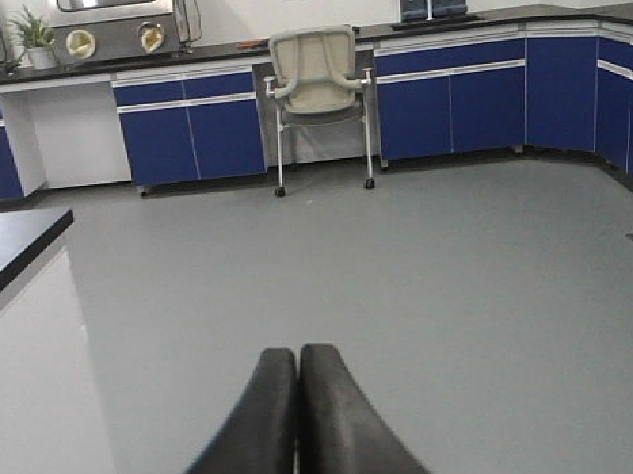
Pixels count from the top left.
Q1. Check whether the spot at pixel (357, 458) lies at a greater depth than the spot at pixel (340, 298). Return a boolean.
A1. False

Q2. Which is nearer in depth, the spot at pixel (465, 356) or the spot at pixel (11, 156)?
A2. The spot at pixel (465, 356)

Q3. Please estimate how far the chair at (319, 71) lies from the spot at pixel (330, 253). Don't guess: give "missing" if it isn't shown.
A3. 1.12 m

